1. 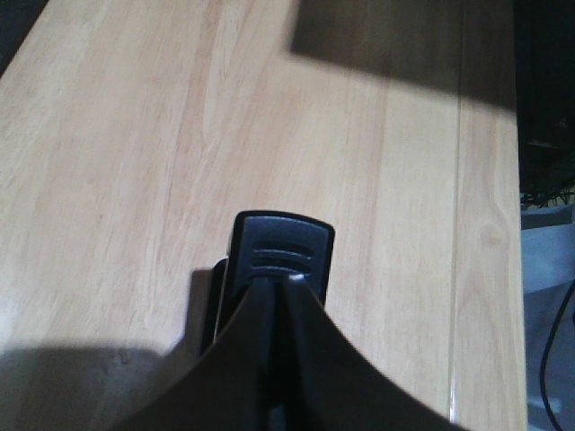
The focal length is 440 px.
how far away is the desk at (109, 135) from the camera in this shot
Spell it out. Twenty-three centimetres
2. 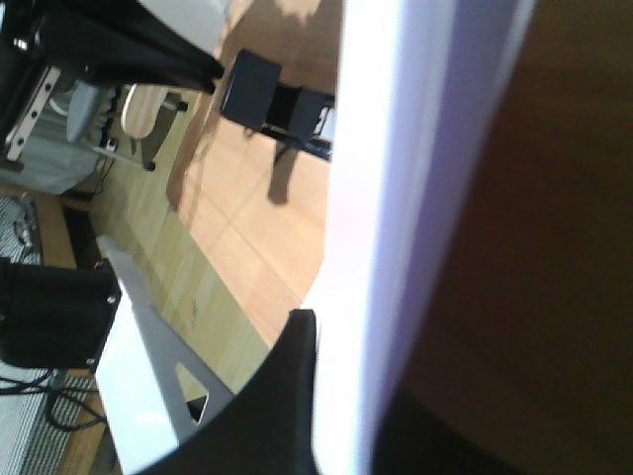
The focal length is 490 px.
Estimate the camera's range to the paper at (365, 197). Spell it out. Six centimetres
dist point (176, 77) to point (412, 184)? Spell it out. Nineteen centimetres
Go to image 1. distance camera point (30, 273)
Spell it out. Twenty centimetres
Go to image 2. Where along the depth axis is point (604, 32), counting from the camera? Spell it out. Eighteen centimetres
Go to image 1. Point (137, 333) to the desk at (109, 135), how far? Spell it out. Ten centimetres
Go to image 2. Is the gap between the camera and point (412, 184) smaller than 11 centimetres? Yep
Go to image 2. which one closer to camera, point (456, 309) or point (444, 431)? Point (444, 431)
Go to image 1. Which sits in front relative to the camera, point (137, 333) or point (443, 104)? Point (137, 333)
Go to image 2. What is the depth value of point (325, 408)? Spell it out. Eight centimetres
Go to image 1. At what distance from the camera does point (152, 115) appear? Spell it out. Twenty-three centimetres
